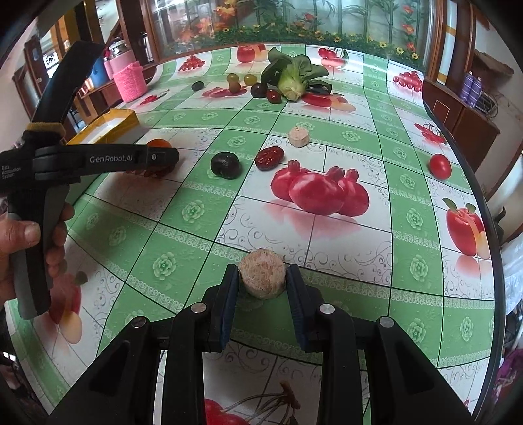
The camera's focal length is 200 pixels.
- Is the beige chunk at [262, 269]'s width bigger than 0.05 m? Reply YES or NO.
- NO
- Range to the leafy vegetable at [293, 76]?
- 25.2 cm
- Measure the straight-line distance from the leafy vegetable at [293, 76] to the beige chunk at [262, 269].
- 29.0 cm
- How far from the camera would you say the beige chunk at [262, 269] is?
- 11.5 cm
